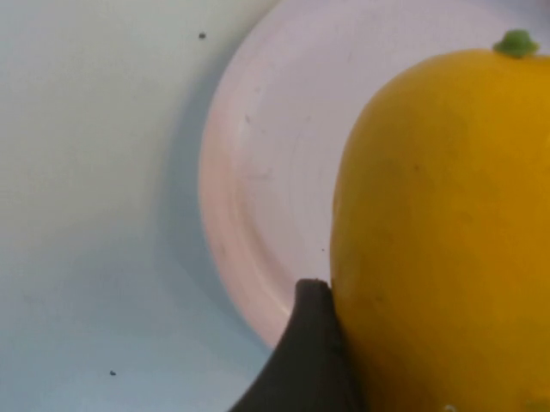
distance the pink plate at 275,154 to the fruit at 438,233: 144 mm
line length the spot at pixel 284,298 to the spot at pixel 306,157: 64 mm
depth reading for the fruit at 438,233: 88 mm
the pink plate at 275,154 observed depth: 226 mm
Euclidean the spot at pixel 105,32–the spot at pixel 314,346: 199 mm
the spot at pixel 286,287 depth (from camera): 236 mm
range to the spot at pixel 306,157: 224 mm
